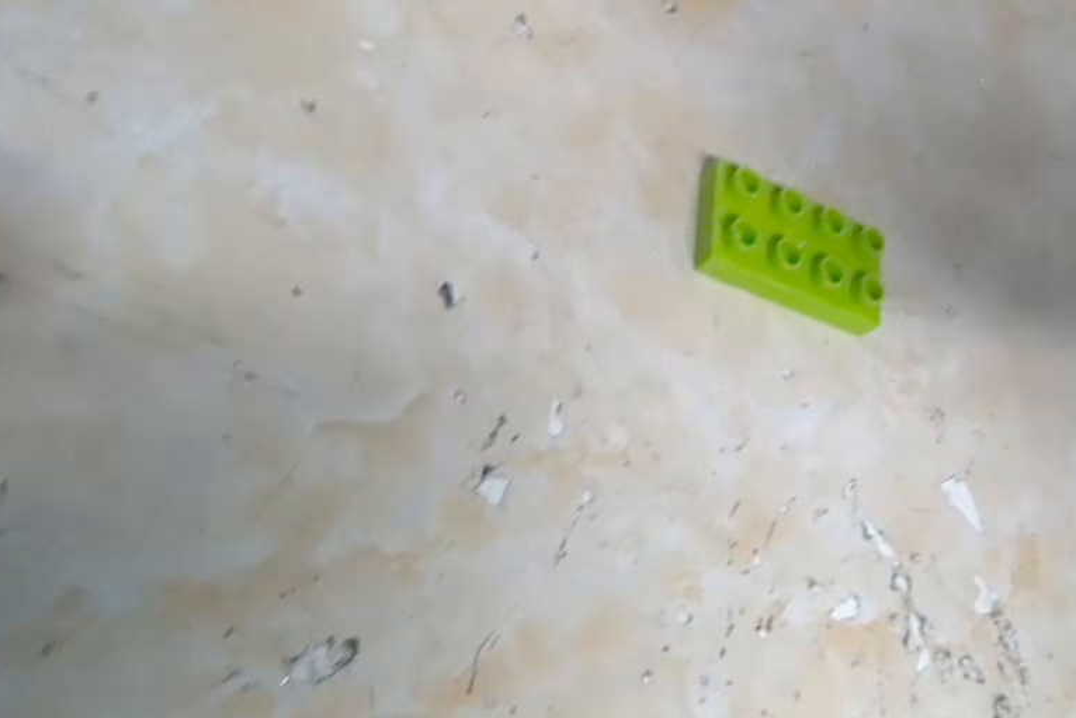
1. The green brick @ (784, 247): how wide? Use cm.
~3.2 centimetres
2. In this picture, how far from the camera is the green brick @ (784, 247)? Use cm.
~27.6 centimetres
